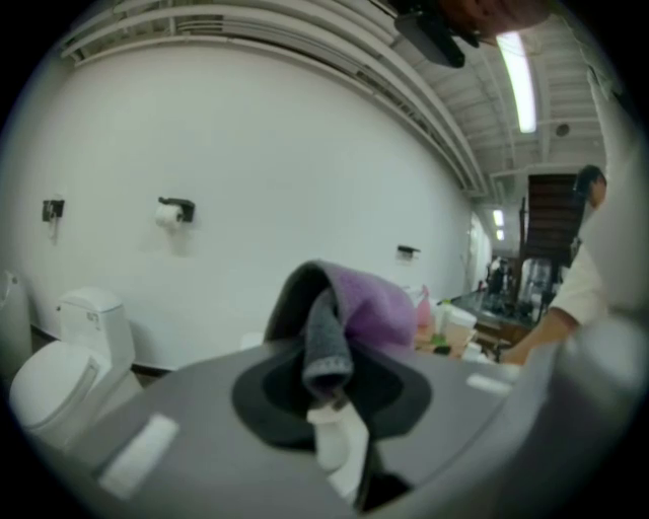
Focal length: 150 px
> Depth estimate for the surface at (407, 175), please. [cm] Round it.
136
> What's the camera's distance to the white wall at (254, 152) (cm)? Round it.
73
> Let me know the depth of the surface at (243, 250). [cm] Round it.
78
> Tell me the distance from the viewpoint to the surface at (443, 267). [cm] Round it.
197
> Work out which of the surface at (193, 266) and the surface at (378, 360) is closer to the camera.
surface at (378, 360)
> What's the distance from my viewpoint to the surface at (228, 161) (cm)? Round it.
68
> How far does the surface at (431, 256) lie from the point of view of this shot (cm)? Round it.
173
